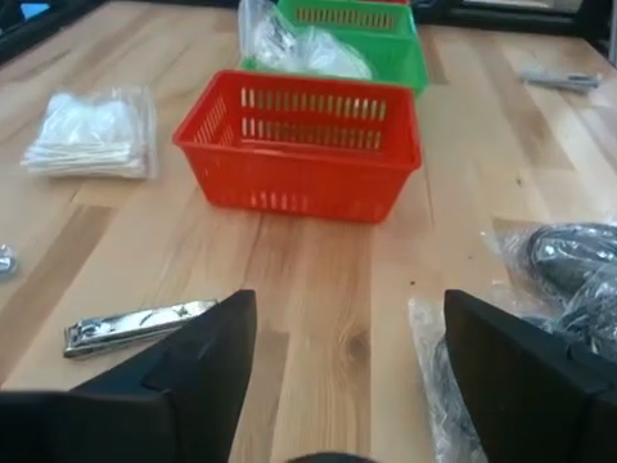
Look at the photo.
Prompt: Depth of the spot at (221, 151) from the viewer? I need it in centimeters.
Response: 24.9

Prompt: Depth of the spot at (607, 120) from the viewer? I need it in centimeters.
Response: 42.0

Prompt: Depth of the spot at (600, 192) from the viewer? I need it in centimeters.
Response: 32.9

Prompt: Depth of the spot at (577, 37) from the viewer? I need it in centimeters.
Response: 60.9

